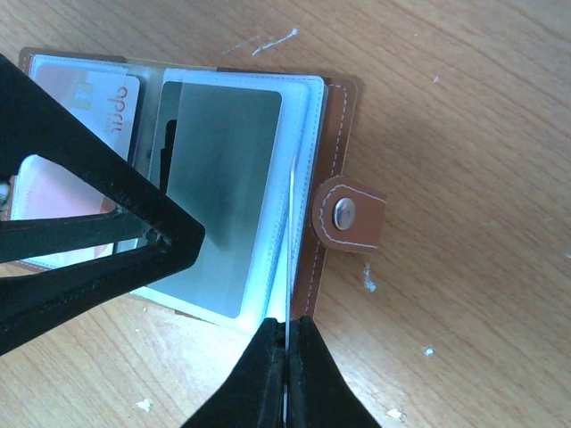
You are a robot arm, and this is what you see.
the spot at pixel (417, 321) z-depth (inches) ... 5.0
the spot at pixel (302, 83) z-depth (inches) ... 4.9
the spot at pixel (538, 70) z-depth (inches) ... 4.7
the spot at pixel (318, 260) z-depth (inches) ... 5.2
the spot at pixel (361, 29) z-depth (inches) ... 5.3
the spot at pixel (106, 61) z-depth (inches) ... 6.3
